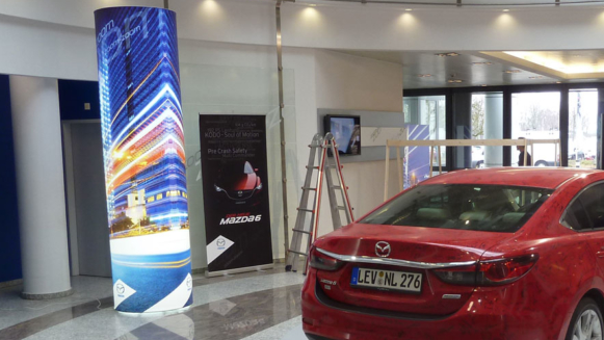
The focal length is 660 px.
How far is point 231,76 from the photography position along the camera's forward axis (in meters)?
7.69

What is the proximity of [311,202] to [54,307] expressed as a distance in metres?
3.43

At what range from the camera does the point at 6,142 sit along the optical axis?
759 centimetres

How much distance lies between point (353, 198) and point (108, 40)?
487cm

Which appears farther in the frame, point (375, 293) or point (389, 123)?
point (389, 123)

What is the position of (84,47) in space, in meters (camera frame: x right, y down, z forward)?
(-2.19, -1.23, 6.78)

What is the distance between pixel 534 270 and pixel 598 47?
6.91m

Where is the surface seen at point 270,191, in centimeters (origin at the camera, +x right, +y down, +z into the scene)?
(-38, 27, 810)

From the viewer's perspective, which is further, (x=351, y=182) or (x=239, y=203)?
(x=351, y=182)

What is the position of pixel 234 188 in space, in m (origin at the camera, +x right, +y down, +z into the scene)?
(-0.77, 0.21, 7.54)

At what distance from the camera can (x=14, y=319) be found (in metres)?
5.87

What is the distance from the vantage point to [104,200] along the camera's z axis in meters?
7.77

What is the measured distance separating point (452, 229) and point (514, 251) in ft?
1.32

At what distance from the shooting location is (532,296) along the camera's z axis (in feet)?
9.73

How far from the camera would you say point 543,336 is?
299 cm

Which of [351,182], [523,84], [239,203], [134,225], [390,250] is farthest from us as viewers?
[523,84]

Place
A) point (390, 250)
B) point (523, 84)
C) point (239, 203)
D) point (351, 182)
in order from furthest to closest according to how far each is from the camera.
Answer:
point (523, 84), point (351, 182), point (239, 203), point (390, 250)

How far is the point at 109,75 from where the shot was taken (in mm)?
5728

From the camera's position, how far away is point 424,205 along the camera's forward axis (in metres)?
3.79

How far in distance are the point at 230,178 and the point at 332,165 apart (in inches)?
68.6

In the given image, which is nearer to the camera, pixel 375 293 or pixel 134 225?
pixel 375 293

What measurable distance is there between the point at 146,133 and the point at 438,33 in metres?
4.71

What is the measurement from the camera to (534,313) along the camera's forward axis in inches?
117
